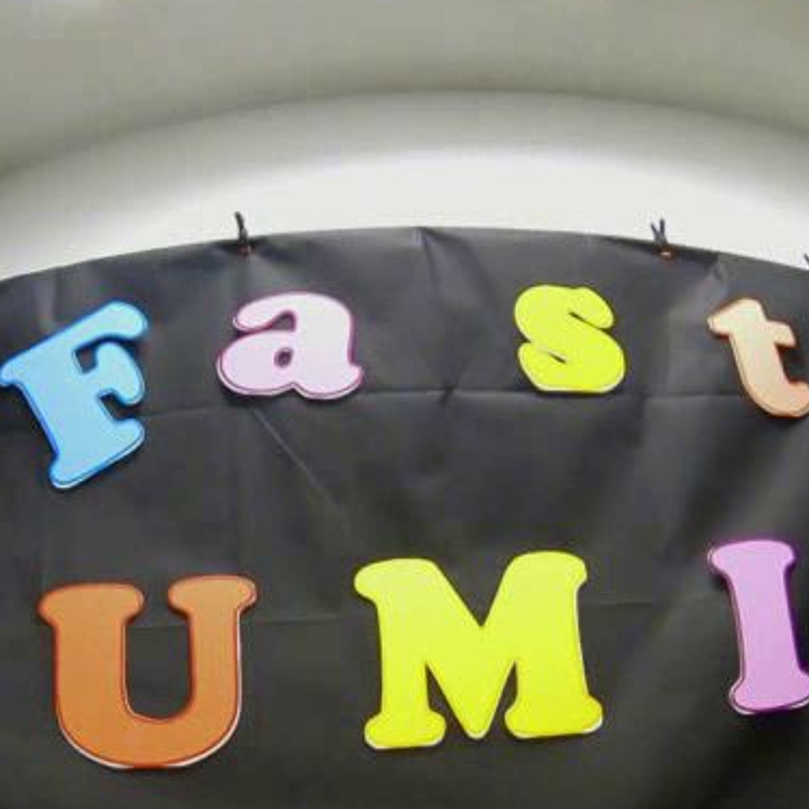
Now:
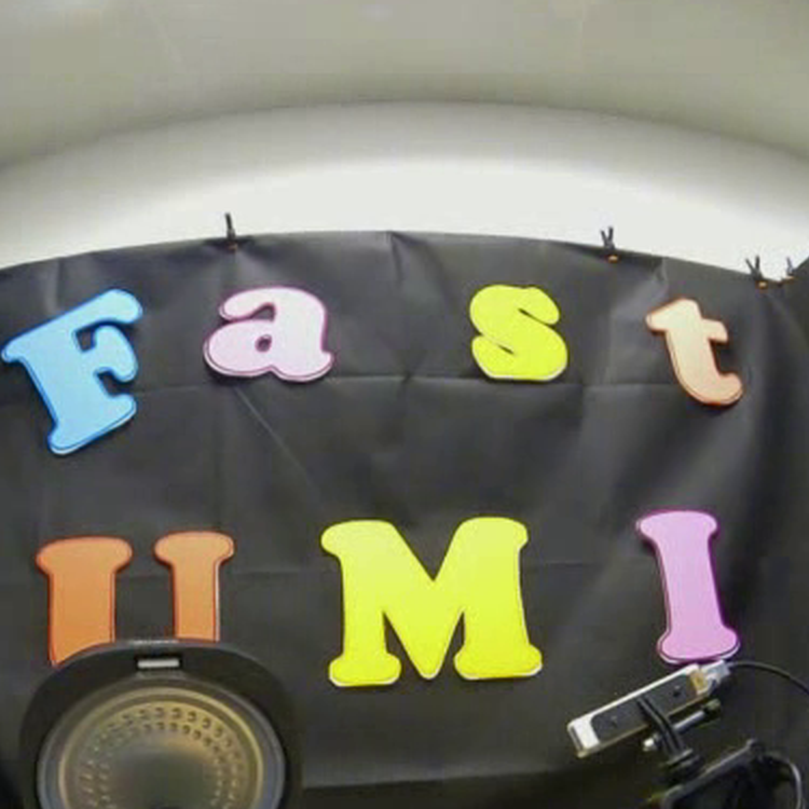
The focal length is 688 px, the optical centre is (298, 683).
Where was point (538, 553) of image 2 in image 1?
[597, 592]
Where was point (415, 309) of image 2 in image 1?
[453, 314]
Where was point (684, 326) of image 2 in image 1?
[749, 329]
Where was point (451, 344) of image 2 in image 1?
[496, 352]
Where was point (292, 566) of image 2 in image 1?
[322, 612]
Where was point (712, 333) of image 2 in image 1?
[779, 336]
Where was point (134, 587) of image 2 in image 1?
[147, 639]
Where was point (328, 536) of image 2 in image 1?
[363, 577]
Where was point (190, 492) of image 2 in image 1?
[207, 530]
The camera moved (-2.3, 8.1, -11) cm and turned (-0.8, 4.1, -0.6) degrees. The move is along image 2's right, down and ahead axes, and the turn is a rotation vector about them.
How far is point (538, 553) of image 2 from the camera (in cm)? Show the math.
Match in image 1: (597, 592)
Lens distortion: too large to triangulate
Estimated depth ≈ 102.1 cm
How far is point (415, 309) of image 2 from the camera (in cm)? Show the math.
Match in image 1: (453, 314)
Lens distortion: too large to triangulate
Estimated depth ≈ 102.4 cm
